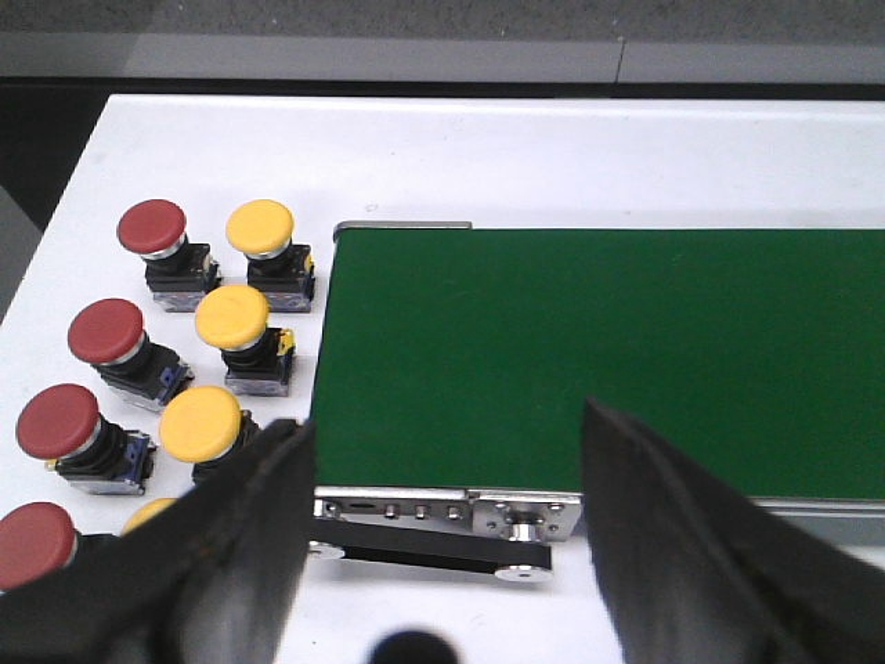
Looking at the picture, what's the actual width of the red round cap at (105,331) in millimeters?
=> 38
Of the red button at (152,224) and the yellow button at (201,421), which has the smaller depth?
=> yellow button
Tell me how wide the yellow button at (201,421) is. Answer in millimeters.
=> 37
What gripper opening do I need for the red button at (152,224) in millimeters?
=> 38
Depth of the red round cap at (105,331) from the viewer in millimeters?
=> 352
